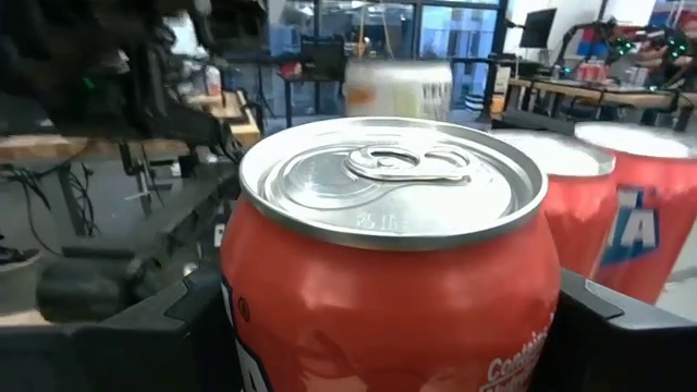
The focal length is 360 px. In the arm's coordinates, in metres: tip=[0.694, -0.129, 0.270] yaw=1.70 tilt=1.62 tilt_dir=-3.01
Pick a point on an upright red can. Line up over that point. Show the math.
Upright red can: pixel (393, 271)
Spot straight below the gripper: (381, 251)
Offset right in the image ~ -0.003 m
Offset up in the image ~ -0.047 m
Image right, in the arm's axes = (cos(yaw), sin(yaw)) = (cos(1.70), sin(1.70)) = (-0.129, 0.992)
Image up, in the arm's axes = (-sin(yaw), cos(yaw)) = (-0.992, -0.129)
Move = offset right * image right + offset up * image up = -0.003 * (-0.129, 0.992) + (-0.047) * (-0.992, -0.129) = (0.047, 0.003) m
New position = tip + move = (0.694, -0.129) + (0.047, 0.003) = (0.741, -0.126) m
Distance to move = sqrt(0.047**2 + 0.003**2) = 0.047 m
Lined up before the move (within 0.02 m)? 0.047 >= 0.02, so no
